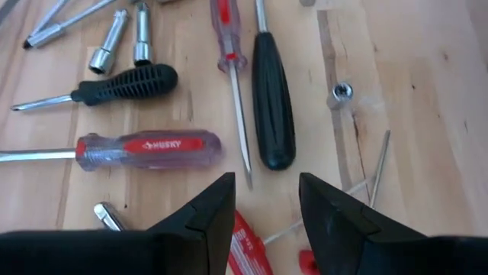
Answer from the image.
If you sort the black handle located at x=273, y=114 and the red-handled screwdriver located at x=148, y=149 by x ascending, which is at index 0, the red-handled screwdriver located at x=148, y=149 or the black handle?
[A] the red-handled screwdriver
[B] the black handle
A
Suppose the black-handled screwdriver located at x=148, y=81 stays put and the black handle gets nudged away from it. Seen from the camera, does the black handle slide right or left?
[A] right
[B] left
A
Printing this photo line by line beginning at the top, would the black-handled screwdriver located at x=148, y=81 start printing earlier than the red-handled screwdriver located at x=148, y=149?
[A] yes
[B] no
A
